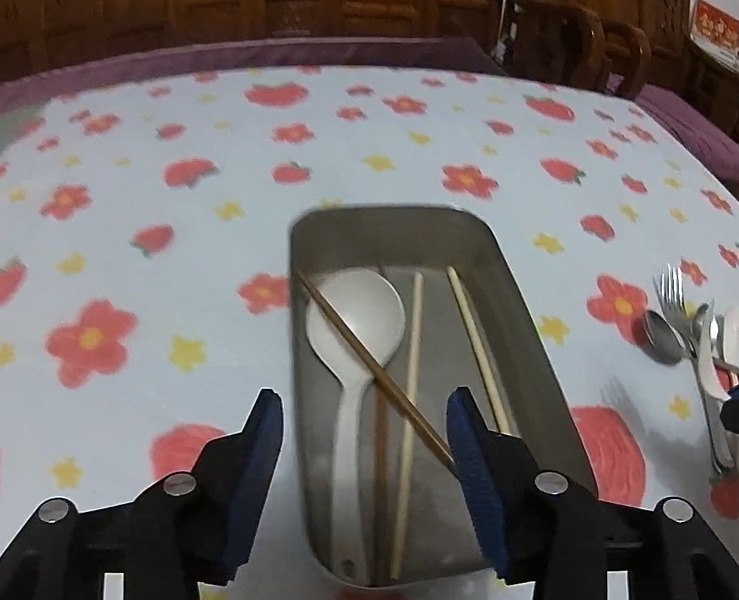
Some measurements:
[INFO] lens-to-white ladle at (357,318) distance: 0.249 metres.
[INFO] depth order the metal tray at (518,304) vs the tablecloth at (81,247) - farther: The tablecloth.
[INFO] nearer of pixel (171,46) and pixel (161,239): Pixel (161,239).
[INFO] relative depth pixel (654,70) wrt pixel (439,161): 0.759 metres.
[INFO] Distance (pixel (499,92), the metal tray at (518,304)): 0.477 metres.
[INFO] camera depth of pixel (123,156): 0.395 metres.
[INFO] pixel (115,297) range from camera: 0.273 metres.
